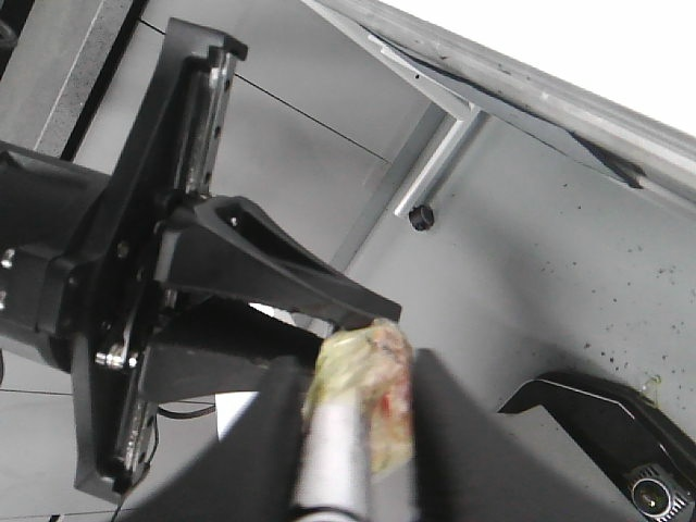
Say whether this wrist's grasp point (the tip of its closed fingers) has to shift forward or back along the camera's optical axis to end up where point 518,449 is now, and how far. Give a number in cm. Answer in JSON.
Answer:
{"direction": "back", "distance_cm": 4.1}

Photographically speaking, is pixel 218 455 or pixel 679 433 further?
pixel 679 433

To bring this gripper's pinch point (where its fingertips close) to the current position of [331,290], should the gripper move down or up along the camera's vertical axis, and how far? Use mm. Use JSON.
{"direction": "up", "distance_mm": 19}

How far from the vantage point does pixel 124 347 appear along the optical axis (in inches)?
6.87

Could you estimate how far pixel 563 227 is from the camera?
109.1 centimetres

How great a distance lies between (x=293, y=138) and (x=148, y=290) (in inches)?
38.78

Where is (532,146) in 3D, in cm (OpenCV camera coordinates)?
(39.8, -22.9, 118.2)

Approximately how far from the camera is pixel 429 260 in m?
1.309

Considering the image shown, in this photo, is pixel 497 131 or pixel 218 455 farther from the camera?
pixel 497 131

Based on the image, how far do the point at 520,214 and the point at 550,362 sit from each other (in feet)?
1.048

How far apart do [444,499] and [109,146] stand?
3.154ft

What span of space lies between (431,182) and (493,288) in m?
0.319

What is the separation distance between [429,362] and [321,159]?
1.116m

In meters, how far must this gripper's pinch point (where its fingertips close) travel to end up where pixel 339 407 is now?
0.010

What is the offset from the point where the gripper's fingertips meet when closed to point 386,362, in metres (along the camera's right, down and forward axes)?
(0.007, -0.006, 0.003)

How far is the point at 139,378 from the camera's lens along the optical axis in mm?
183

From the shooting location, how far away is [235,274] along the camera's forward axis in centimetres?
16.2

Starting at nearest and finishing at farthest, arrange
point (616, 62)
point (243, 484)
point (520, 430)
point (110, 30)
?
point (243, 484) < point (616, 62) < point (110, 30) < point (520, 430)

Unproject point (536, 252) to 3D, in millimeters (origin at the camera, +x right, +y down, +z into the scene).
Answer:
(387, 7, 1121)

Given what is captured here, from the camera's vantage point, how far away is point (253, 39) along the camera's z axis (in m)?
0.963

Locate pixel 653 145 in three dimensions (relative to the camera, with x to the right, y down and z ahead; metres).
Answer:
(0.110, -0.038, 0.197)

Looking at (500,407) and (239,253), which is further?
(500,407)

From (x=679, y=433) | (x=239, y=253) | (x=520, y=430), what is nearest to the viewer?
(x=239, y=253)

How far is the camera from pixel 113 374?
7.06 inches

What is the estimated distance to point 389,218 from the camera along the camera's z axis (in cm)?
142.0

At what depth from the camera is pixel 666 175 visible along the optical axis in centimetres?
19.7

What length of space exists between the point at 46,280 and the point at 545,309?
105.2 cm
